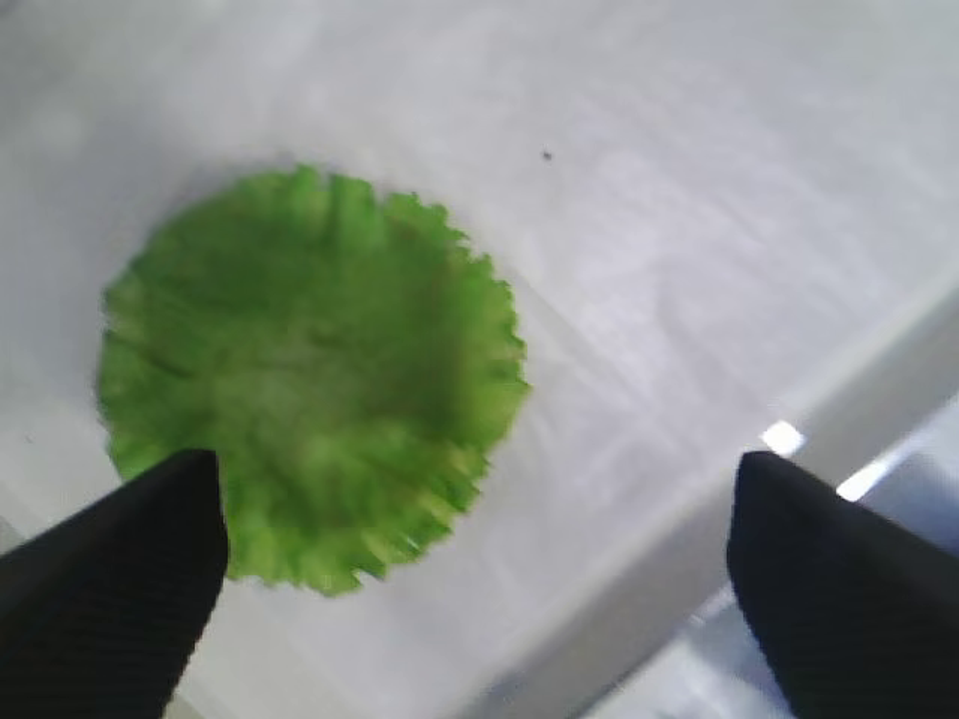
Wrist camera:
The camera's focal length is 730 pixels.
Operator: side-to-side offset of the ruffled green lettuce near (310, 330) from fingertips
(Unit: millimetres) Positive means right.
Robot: -46
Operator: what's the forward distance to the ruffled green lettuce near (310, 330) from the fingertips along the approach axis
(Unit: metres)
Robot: 0.082
